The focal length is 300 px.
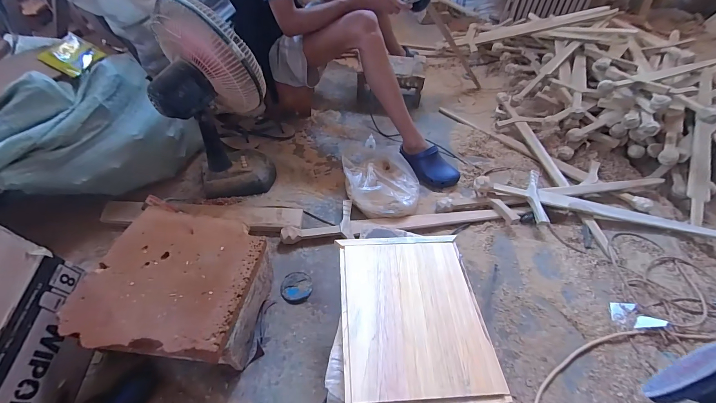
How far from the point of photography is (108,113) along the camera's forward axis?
2.799ft

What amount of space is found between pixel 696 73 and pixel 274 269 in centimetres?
199.8

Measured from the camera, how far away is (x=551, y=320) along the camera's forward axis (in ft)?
2.70

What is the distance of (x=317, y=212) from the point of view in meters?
1.04

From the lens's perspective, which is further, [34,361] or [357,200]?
[357,200]

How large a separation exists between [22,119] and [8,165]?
0.12m

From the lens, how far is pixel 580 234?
3.311 feet

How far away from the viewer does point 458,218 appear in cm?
101.2

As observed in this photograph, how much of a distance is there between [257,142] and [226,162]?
217mm

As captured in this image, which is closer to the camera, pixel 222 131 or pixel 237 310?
pixel 237 310

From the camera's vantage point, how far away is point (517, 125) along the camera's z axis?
1.34m

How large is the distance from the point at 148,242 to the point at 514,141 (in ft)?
4.61

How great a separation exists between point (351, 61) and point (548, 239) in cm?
135.6

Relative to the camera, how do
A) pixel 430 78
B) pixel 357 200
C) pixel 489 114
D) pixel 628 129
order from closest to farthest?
pixel 357 200, pixel 628 129, pixel 489 114, pixel 430 78

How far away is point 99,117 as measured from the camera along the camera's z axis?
84.2 cm

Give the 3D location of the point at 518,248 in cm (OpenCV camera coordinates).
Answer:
(50.9, 14.9, 95.8)

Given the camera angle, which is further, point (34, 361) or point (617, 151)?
point (617, 151)

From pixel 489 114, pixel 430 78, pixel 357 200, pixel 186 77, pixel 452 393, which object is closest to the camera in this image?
pixel 452 393

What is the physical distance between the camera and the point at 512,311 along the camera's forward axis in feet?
2.73

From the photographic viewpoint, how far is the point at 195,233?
2.439 ft

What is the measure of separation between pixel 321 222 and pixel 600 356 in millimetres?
837

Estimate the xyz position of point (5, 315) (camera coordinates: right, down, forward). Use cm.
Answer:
(-62.6, 20.3, 53.9)

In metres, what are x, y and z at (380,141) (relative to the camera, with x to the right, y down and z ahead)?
(0.097, -0.259, 1.305)
